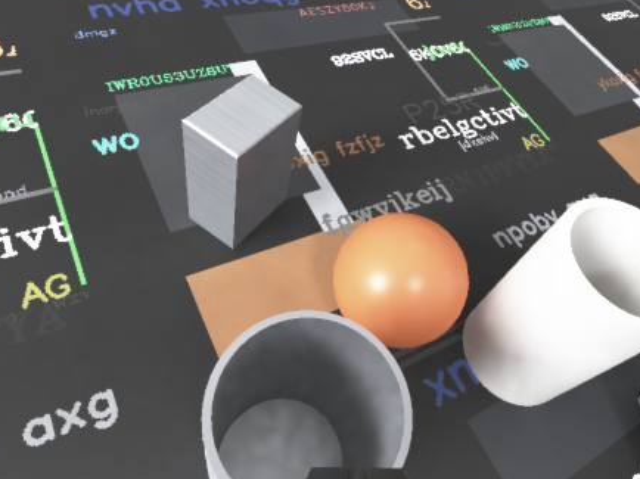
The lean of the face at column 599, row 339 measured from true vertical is 0°.
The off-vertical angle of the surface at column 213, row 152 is 1°.
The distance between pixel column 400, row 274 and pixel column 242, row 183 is 86 mm.
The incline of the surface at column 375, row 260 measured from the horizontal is 39°.
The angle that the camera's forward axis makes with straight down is 34°.
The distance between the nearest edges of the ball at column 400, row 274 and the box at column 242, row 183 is 52 mm.
